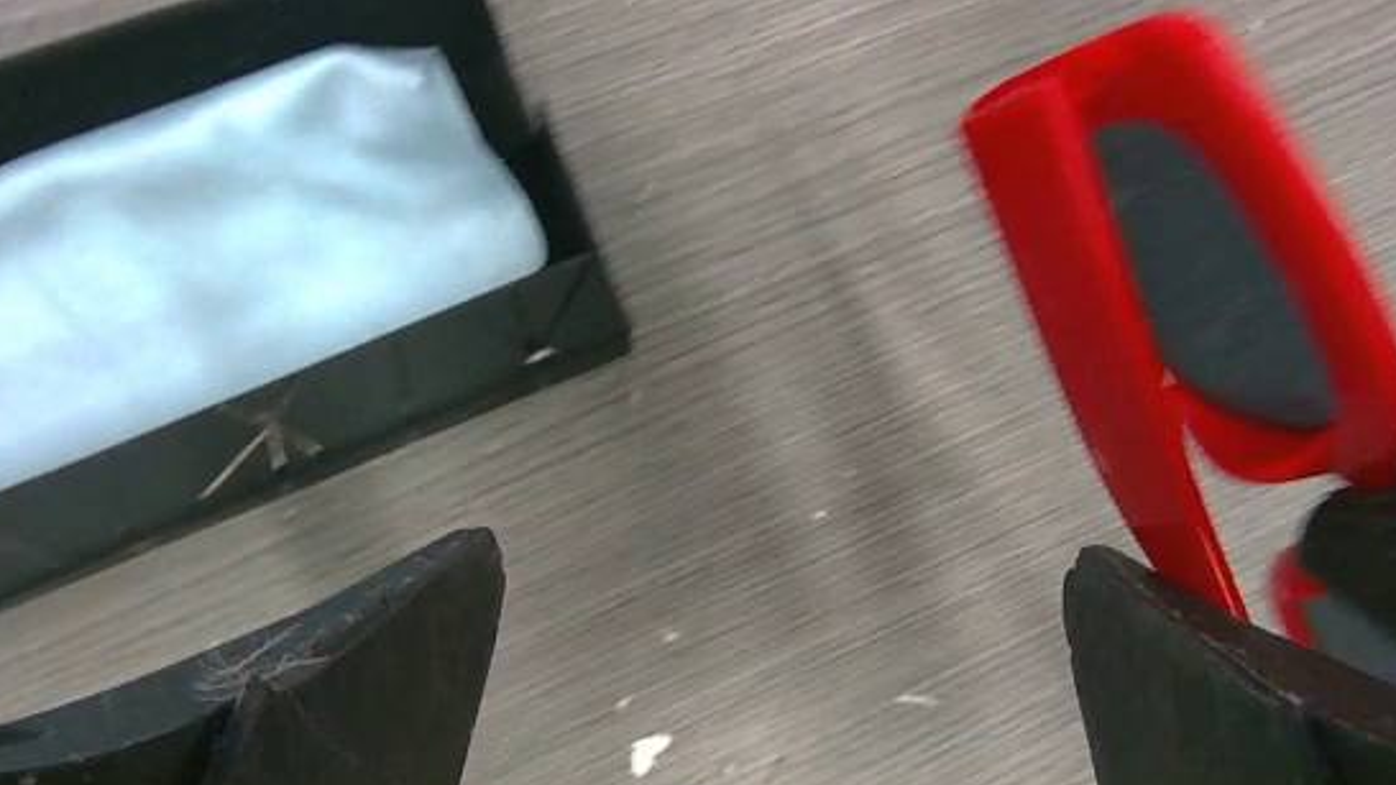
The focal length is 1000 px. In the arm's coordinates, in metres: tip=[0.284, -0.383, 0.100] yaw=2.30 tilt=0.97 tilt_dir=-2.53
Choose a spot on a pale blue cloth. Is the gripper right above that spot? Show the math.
Pale blue cloth: at (208, 246)
Going straight down, the gripper lands at: (720, 550)
Error right in the picture ≈ -0.108 m
Error up in the picture ≈ 0.061 m
Picture right, in the arm's axes = (cos(yaw), sin(yaw)) = (cos(2.30), sin(2.30)) = (-0.666, 0.746)
Picture up, in the arm's axes = (-sin(yaw), cos(yaw)) = (-0.746, -0.666)
Move = error right × picture right + error up × picture up = -0.108 × (-0.666, 0.746) + 0.061 × (-0.746, -0.666) = (0.026, -0.121) m
New position = tip + move = (0.284, -0.383) + (0.026, -0.121) = (0.310, -0.504) m
Length of the move = √(0.026² + (-0.121)²) = 0.124 m
Lined up (within 0.02 m)? 0.124 ≥ 0.02, so no
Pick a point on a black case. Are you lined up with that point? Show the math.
Black case: at (548, 328)
Going straight down, the gripper lands at: (720, 550)
Error right in the picture ≈ -0.038 m
Error up in the picture ≈ 0.045 m
Picture right, in the arm's axes = (cos(yaw), sin(yaw)) = (cos(2.30), sin(2.30)) = (-0.666, 0.746)
Picture up, in the arm's axes = (-sin(yaw), cos(yaw)) = (-0.746, -0.666)
Move = error right × picture right + error up × picture up = -0.038 × (-0.666, 0.746) + 0.045 × (-0.746, -0.666) = (-0.008, -0.058) m
New position = tip + move = (0.284, -0.383) + (-0.008, -0.058) = (0.276, -0.441) m
Length of the move = √((-0.008)² + (-0.058)²) = 0.059 m
Lined up (within 0.02 m)? 0.059 ≥ 0.02, so no
